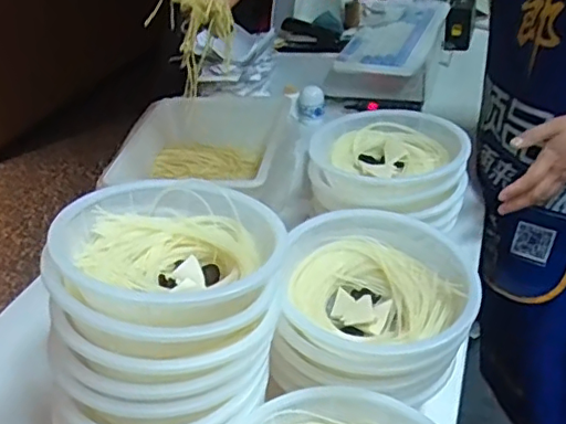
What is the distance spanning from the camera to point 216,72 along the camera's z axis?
43.82 inches

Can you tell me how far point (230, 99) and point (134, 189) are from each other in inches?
23.72

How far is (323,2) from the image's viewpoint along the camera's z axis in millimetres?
1190

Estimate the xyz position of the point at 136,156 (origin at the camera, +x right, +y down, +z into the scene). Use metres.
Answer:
(-0.229, -0.087, 0.978)

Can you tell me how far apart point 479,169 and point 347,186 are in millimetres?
291

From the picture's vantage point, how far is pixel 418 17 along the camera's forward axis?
128.5 cm

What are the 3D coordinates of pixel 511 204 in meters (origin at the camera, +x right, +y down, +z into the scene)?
(0.274, -0.009, 0.777)

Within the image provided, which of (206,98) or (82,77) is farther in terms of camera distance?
(82,77)

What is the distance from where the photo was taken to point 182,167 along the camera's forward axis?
98.8 centimetres

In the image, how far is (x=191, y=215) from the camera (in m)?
0.580

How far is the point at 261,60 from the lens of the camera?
3.722ft

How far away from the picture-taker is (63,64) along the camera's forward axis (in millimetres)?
2117

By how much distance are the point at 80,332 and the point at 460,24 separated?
1.183 meters

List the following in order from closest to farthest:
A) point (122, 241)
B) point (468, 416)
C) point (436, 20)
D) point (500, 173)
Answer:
1. point (122, 241)
2. point (500, 173)
3. point (436, 20)
4. point (468, 416)

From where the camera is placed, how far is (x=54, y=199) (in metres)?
2.647

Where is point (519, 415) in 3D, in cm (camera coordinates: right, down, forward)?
(36.5, 31.6, 100.1)

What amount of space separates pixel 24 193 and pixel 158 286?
94.44 inches

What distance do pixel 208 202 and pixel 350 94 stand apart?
2.309 feet

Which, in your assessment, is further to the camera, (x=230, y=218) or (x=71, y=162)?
(x=71, y=162)

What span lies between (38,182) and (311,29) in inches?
74.58

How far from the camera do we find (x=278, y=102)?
1161 millimetres

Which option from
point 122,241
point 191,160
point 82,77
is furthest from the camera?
point 82,77
